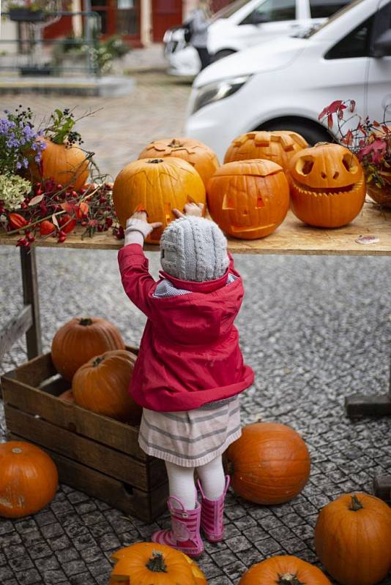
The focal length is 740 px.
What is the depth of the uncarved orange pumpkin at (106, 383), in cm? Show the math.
Edges: (121, 350), (121, 421)
True size ≈ 29.4 cm
Size in the image = 421 − 350 = 71 px
Distance from the camera = focal length × true size ÷ size in the image = 740 × 29.4 ÷ 71 = 306.4 cm
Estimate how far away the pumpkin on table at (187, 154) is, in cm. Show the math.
Edges: (149, 143), (215, 171)
True size ≈ 30.6 cm
Size in the image = √((215 − 149)² + (171 − 143)²) = 72 px
Distance from the camera = focal length × true size ÷ size in the image = 740 × 30.6 ÷ 72 = 314.5 cm
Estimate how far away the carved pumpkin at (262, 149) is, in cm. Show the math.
Edges: (236, 138), (307, 147)
True size ≈ 30.7 cm
Size in the image = √((307 − 236)² + (147 − 138)²) = 72 px
Distance from the camera = focal length × true size ÷ size in the image = 740 × 30.7 ÷ 72 = 315.5 cm
